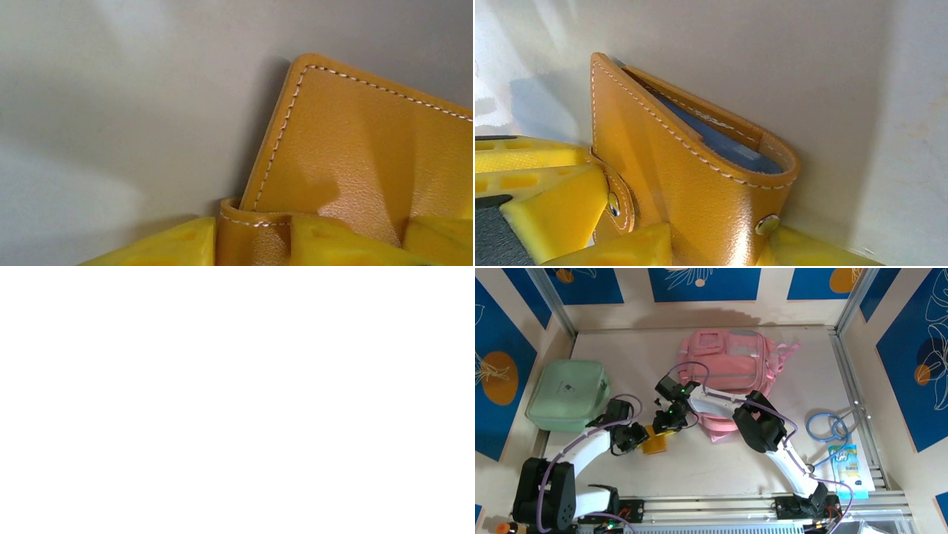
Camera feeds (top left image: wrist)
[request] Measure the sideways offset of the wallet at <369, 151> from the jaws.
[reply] It's 3.1 cm to the right.
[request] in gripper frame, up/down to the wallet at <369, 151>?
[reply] Move 2.1 cm up.
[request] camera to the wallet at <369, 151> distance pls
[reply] Approximately 9.3 cm.
